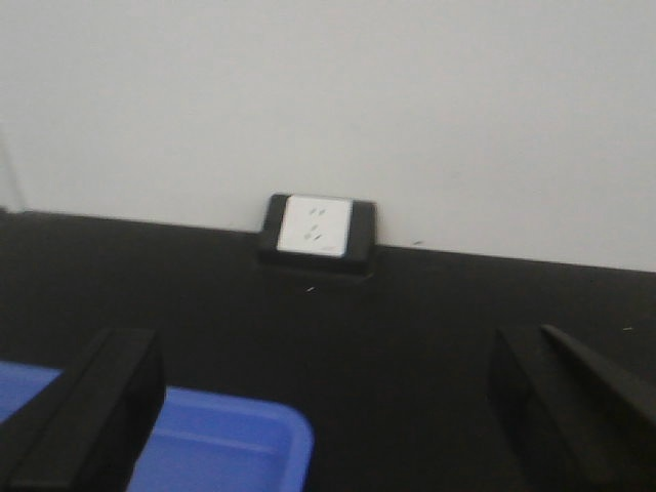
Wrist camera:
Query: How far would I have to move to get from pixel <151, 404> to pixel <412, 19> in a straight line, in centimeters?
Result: 56.5 cm
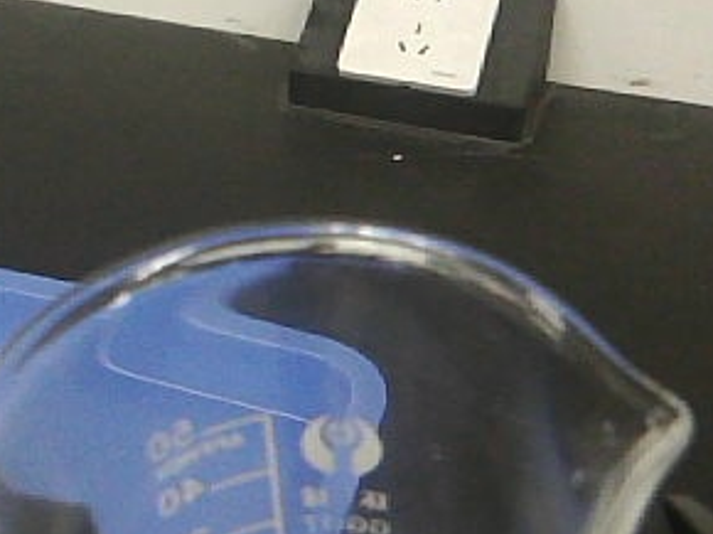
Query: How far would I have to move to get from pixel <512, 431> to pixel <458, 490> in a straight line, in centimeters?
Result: 0.9 cm
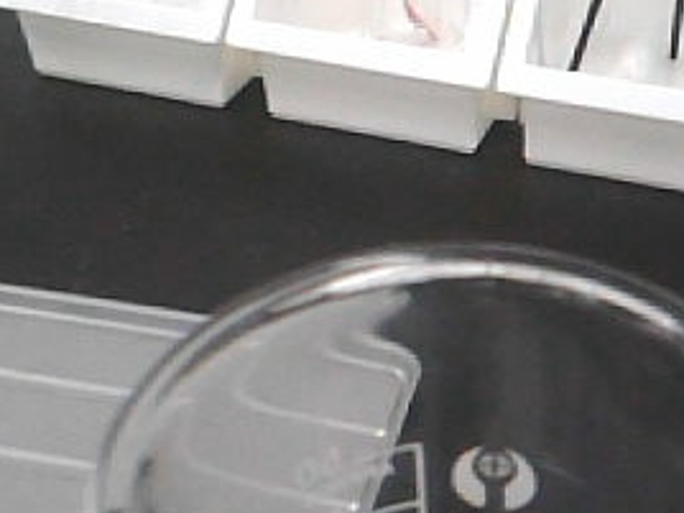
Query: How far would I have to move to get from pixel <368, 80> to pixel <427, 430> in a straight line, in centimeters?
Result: 59.1 cm
